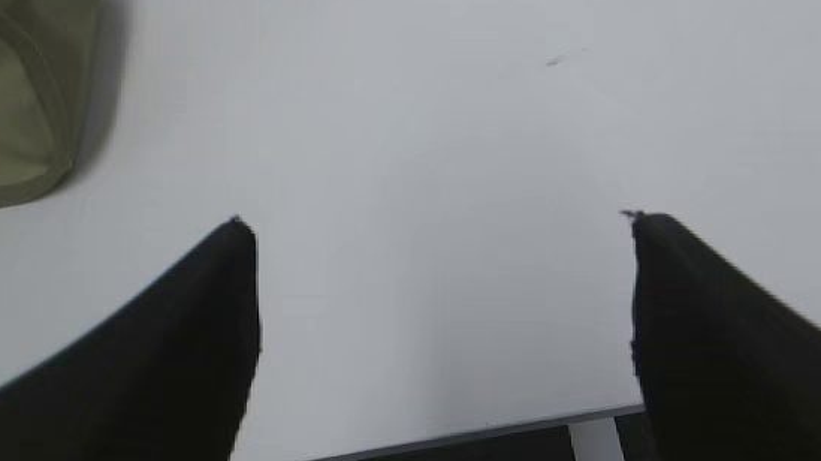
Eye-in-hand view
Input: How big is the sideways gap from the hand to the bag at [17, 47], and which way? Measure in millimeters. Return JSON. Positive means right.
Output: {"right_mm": -195}
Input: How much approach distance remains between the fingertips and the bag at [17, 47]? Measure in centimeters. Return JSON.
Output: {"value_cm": 23.3}
